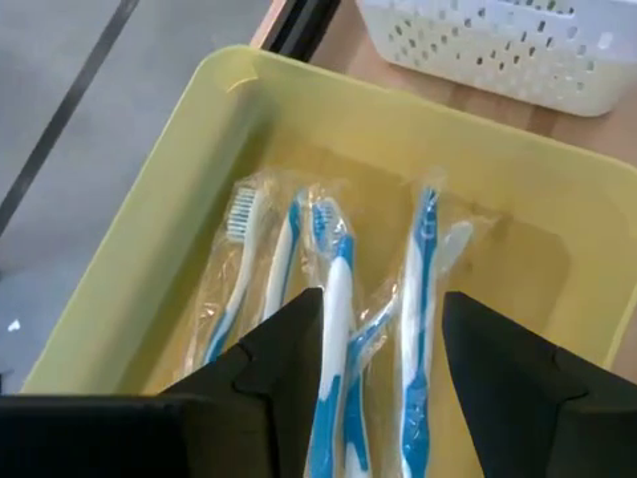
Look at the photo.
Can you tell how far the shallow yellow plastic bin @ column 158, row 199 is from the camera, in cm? 20.4 centimeters
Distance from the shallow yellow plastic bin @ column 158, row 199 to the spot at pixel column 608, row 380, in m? 0.189 meters
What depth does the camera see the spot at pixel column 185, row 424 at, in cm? 3.6 centimeters
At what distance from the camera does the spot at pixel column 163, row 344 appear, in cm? 22.6 centimeters
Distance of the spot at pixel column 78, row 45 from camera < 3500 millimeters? yes
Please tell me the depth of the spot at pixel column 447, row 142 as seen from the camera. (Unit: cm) 16.8 centimeters
